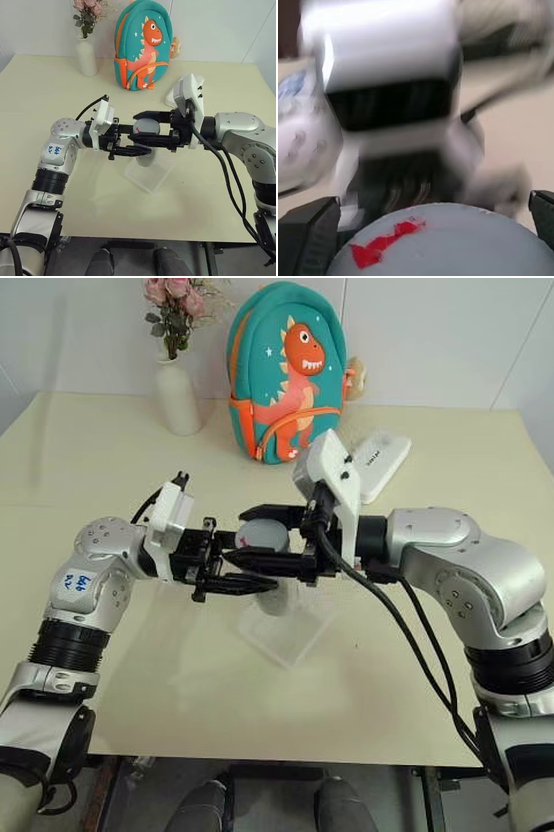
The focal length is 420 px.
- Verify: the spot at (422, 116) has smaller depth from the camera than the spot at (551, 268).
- no
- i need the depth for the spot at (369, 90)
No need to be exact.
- 0.12 metres
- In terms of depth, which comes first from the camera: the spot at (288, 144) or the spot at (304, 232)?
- the spot at (304, 232)
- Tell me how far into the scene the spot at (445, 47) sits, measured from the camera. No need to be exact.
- 0.12 metres
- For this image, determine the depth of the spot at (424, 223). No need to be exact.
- 0.09 metres
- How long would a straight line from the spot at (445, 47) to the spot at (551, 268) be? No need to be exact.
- 0.07 metres
